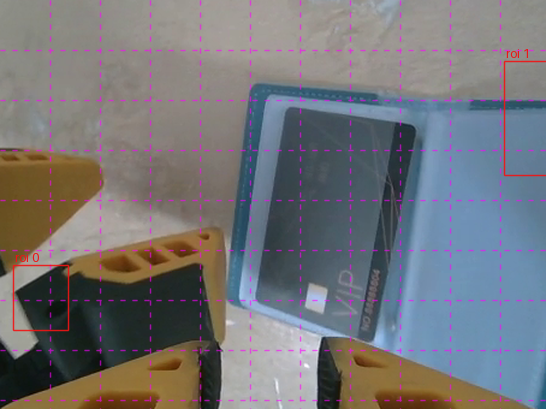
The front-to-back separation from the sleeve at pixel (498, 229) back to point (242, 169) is fifty-two millimetres.
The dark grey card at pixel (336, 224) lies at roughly one hundred eighty-nine millimetres from the camera.
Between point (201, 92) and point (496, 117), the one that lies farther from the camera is point (201, 92).
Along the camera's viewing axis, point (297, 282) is one hundred ninety-nine millimetres out.
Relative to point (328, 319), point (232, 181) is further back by thirty-three millimetres.
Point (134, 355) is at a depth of one hundred thirty-one millimetres.
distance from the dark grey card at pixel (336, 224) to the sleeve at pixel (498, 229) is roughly fifty-eight millimetres
